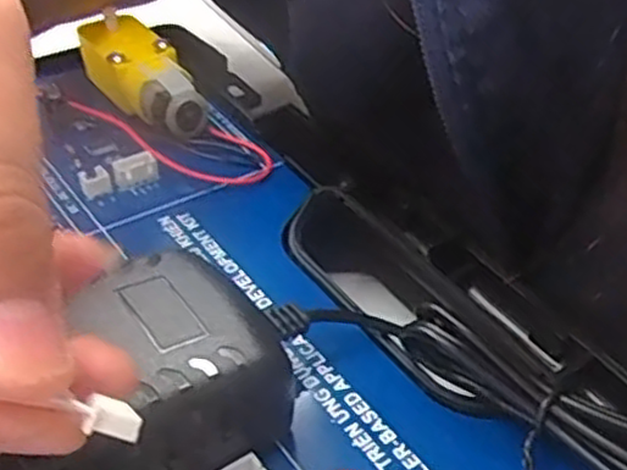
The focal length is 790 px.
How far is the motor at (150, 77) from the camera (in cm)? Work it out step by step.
Endpoints: (86, 21), (201, 135)
Physical size ≈ 5.6 cm
Size in pixels = √((201 - 86)² + (135 - 21)²) = 162 px
Depth = focal length × physical size / size in pixels = 790 × 5.6 / 162 = 27.3 cm
